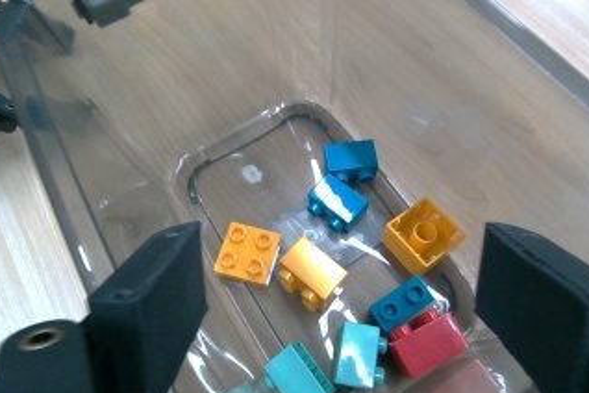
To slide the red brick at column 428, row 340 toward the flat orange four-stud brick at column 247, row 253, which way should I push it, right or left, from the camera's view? Left
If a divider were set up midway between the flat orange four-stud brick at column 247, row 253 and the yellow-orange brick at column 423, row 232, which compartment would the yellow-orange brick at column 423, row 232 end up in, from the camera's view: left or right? Right
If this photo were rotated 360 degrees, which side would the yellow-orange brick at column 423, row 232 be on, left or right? Right
